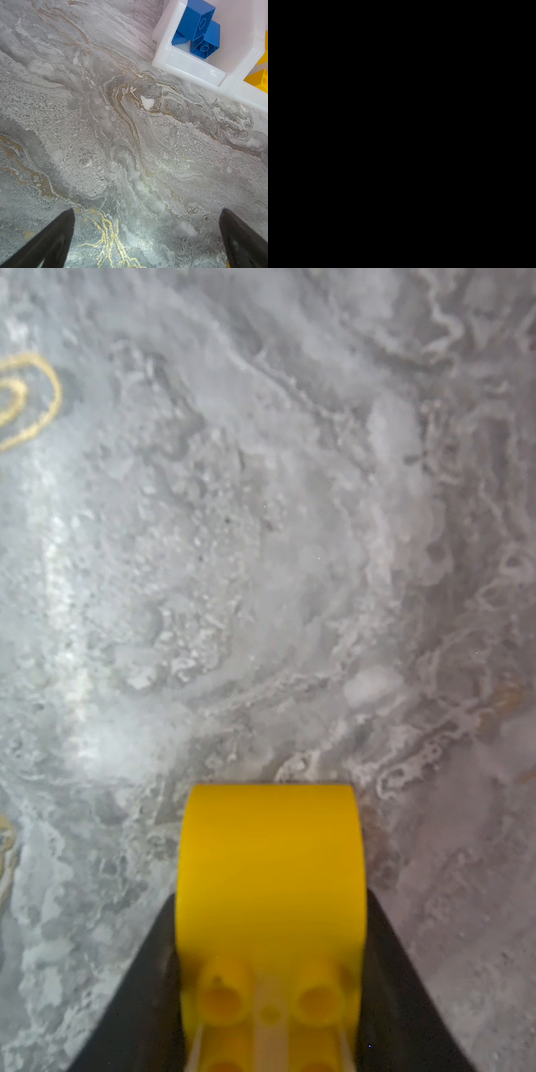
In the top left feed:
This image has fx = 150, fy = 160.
Prompt: Where does the containers near (189, 67) sit relative to the end effector, in its frame, along all three axes? (in centimetres) Reply in plain English.
Response: It needs 5.9 cm to the right, 6.9 cm up and 15.0 cm forward.

